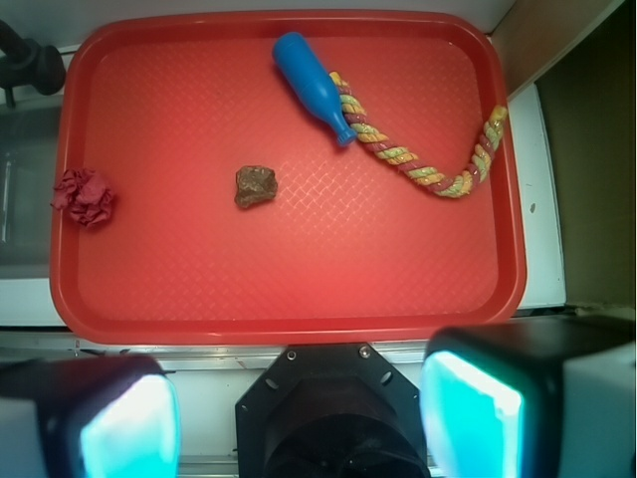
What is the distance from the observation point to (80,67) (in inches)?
11.26

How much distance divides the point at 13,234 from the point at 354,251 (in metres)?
0.32

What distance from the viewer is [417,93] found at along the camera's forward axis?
0.29 meters

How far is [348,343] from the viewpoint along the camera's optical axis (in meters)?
0.26

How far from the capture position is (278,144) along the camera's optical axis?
0.947 ft

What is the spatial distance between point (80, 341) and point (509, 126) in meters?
0.42

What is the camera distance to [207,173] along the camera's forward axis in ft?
0.94

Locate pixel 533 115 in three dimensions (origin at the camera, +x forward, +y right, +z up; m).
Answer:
(0.294, 0.219, 0.122)

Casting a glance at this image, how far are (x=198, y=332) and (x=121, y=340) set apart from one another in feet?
0.21

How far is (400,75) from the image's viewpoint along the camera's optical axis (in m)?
0.29

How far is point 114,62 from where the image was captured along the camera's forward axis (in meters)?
0.30

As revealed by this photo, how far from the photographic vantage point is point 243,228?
283mm

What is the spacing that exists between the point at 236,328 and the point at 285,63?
0.23 metres

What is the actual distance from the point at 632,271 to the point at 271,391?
0.942 ft

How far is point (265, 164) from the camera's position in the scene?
287 millimetres

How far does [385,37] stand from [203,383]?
35.1cm

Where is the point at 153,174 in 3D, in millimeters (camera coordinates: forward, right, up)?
(288, -132, 61)

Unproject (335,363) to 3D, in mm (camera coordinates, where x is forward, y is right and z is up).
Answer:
(255, 26, -94)
